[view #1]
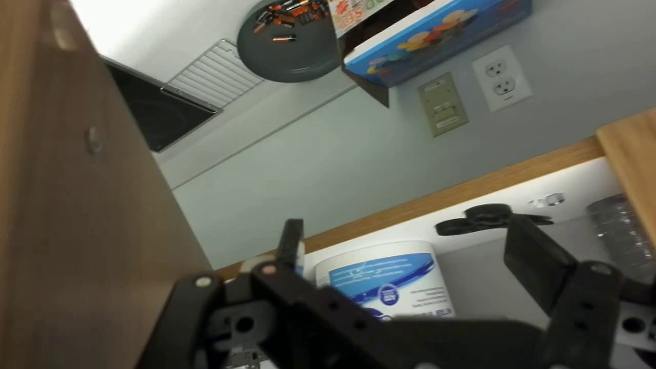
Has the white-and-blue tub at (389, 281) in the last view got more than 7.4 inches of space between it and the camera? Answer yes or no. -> Yes
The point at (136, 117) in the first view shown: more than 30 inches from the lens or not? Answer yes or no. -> Yes
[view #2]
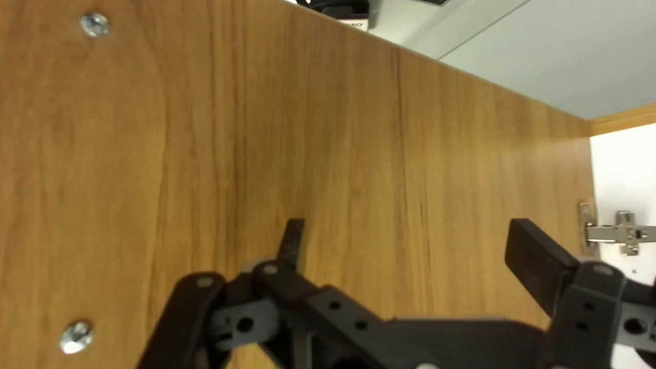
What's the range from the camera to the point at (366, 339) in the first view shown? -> 3.2 inches
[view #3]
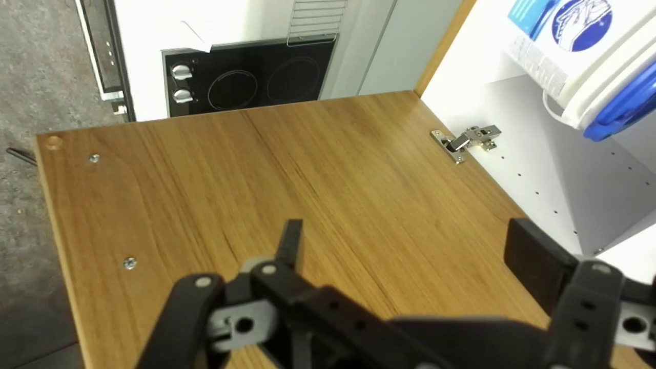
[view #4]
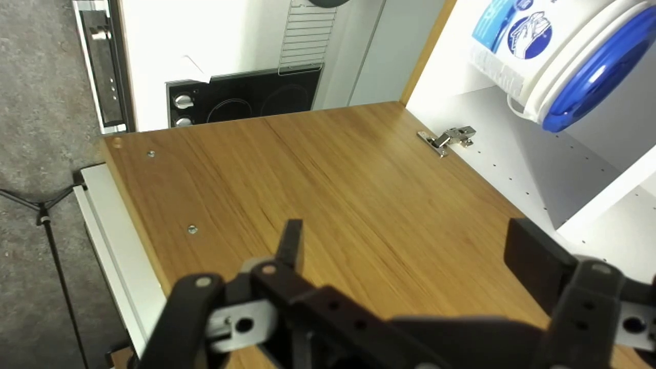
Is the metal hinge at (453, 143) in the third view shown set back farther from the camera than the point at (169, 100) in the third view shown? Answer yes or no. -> No
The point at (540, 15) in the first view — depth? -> 25.2 inches
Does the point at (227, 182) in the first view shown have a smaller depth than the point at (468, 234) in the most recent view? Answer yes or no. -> No
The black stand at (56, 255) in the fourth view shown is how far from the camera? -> 86.5 inches
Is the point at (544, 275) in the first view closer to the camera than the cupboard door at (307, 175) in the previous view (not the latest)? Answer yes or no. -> Yes
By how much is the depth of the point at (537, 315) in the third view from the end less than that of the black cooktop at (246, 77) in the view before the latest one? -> 30.3 inches
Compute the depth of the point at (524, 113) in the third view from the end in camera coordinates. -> 14.2 inches
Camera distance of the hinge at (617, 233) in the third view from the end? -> 15.3 inches
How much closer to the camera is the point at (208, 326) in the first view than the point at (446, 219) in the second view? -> 8.0 inches
